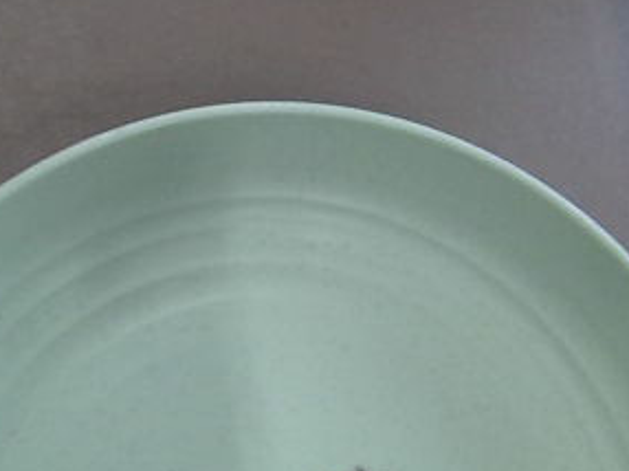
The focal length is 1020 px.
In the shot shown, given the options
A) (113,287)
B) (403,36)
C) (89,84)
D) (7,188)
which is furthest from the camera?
(403,36)

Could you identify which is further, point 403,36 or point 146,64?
point 403,36

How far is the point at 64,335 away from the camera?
222mm

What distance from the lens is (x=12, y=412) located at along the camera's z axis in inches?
8.42

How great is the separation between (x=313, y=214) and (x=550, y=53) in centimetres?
9.5

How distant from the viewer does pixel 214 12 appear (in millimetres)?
267

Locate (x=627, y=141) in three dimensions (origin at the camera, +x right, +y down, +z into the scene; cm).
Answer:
(8.7, -2.6, 30.3)

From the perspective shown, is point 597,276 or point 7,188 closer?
point 7,188

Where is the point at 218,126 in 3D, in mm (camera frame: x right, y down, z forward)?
(-21, -24, 229)

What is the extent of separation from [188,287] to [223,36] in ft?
0.230

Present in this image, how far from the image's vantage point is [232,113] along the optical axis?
8.99 inches

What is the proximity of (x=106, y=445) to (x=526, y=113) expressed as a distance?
14.9 centimetres

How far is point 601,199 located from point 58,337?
157 millimetres

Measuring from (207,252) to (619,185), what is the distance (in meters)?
0.124

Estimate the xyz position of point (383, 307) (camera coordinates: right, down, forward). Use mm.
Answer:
(17, 18, 254)

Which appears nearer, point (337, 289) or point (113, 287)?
point (113, 287)

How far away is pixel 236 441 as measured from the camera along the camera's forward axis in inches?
9.22

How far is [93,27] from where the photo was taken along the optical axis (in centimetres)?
25.4

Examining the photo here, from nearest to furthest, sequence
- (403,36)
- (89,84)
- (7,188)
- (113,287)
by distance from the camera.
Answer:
(7,188) → (113,287) → (89,84) → (403,36)

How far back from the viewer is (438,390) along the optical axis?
0.254 metres

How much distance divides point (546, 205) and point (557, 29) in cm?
7.3

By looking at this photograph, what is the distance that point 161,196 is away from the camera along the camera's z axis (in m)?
0.230

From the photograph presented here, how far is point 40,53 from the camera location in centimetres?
24.7
